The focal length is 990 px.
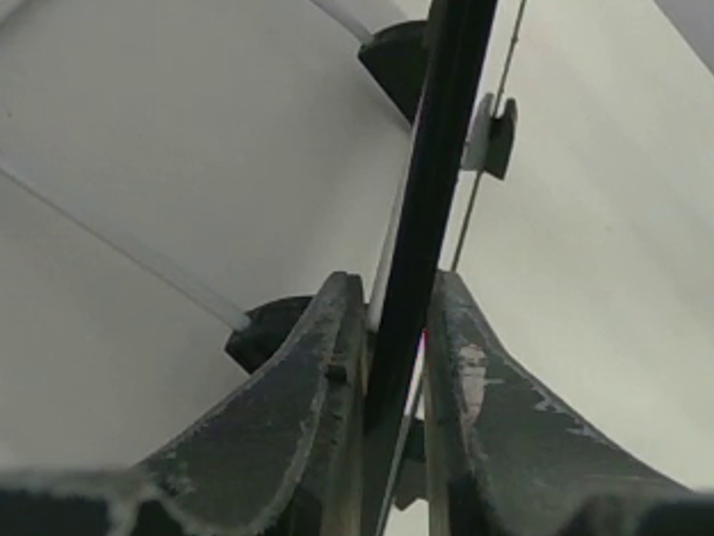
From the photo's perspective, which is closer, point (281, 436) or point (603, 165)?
point (281, 436)

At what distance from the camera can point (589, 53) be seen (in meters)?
0.555

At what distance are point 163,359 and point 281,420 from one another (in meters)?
0.162

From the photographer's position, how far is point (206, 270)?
272mm

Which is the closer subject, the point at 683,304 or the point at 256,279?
the point at 256,279

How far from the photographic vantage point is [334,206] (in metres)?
0.323

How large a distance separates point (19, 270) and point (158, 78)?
0.085 m

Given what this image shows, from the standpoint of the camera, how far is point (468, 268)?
0.364 meters

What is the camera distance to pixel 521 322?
1.213 feet

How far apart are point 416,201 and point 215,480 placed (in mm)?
45

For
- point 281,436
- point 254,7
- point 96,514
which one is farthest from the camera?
point 254,7

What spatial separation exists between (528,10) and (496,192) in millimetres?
161

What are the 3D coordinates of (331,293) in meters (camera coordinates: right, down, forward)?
(-0.003, 0.003, 0.132)

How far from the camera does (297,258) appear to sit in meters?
0.298

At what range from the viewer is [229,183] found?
0.292 metres

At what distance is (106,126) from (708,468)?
295 mm

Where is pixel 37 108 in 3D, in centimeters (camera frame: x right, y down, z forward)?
(-8.2, -4.1, 25.4)

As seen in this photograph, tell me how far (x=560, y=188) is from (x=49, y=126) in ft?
0.841

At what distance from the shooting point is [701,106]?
66.4cm

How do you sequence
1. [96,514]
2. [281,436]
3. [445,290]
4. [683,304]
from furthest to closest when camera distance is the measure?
[683,304], [445,290], [281,436], [96,514]

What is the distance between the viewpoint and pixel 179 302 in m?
0.260

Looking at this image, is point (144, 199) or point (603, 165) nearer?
point (144, 199)

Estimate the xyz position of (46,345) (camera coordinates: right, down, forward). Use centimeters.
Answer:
(-6.9, 1.7, 22.7)
